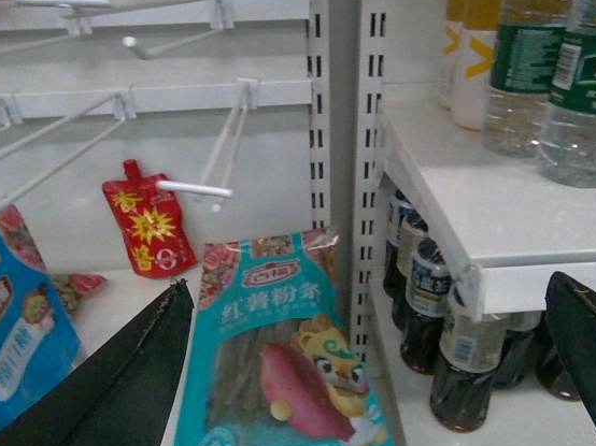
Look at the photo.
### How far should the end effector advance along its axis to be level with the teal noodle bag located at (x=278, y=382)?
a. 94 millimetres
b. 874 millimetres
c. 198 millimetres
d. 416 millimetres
c

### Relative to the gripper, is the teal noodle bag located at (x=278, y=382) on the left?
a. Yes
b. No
a

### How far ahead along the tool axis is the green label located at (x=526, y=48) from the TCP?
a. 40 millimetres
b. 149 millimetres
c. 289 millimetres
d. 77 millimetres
c

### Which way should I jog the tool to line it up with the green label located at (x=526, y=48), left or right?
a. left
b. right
b

